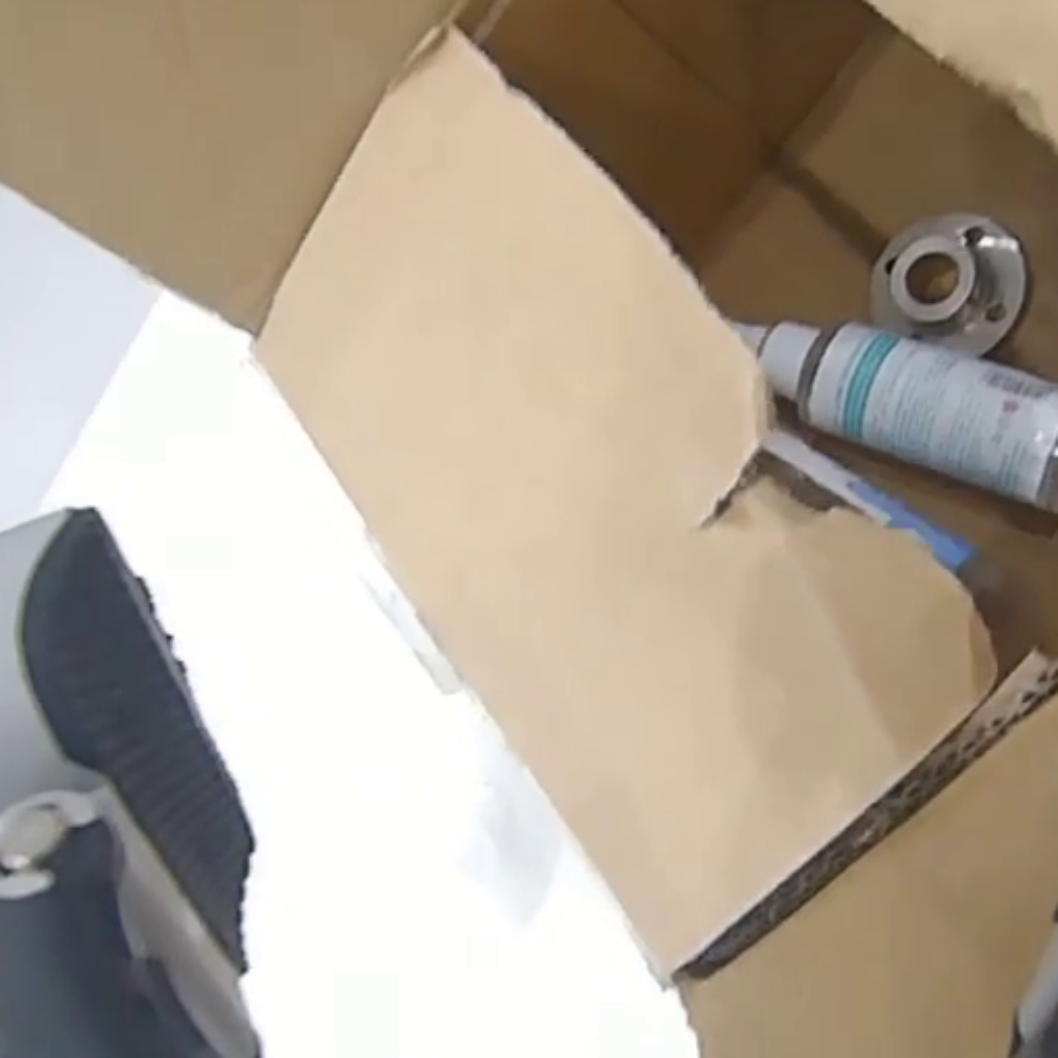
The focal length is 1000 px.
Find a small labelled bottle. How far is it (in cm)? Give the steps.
Pixel: (965, 418)
Opposite edges: (892, 456), (928, 343)
Size in the image = sqrt((928 - 892)^2 + (456 - 343)^2) = 119 px
Physical size ≈ 3.9 cm
Distance = focal length * physical size / size in the image = 1000 * 3.9 / 119 = 32.8 cm
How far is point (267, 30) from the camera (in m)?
0.28
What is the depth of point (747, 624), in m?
0.22
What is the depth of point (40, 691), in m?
0.09
